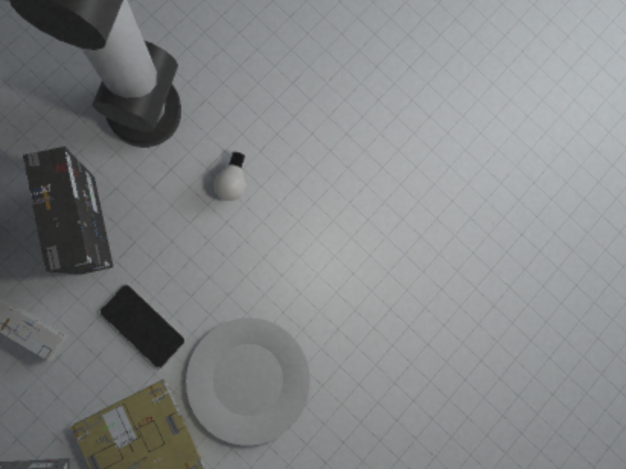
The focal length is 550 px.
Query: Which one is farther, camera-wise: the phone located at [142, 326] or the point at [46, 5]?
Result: phone located at [142, 326]
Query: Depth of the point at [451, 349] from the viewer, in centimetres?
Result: 104.6
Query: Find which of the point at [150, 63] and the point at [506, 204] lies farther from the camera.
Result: point at [506, 204]
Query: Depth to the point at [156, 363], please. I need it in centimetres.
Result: 92.9
